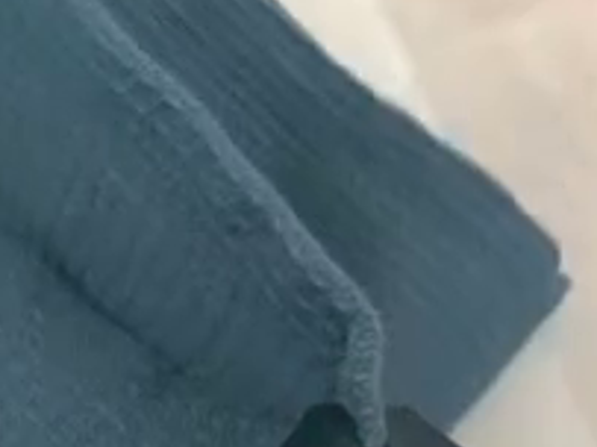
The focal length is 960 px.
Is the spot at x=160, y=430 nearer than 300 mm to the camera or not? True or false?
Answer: true
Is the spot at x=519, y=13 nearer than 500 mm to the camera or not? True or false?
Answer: true
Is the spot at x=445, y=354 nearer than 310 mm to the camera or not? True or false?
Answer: true
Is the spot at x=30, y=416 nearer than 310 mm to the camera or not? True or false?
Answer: true
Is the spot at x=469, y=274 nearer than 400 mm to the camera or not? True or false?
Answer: true
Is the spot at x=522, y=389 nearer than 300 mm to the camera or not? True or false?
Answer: true
